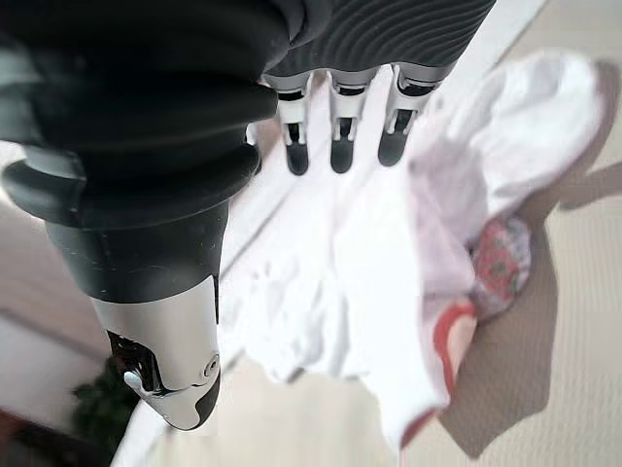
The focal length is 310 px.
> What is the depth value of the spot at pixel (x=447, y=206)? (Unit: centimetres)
23 cm
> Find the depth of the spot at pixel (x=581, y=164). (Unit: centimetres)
20 cm
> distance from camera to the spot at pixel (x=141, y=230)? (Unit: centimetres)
6 cm
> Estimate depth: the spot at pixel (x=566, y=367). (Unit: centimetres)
15 cm
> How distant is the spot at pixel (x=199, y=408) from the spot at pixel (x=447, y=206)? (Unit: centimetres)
21 cm
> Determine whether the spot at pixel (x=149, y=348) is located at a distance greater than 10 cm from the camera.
No
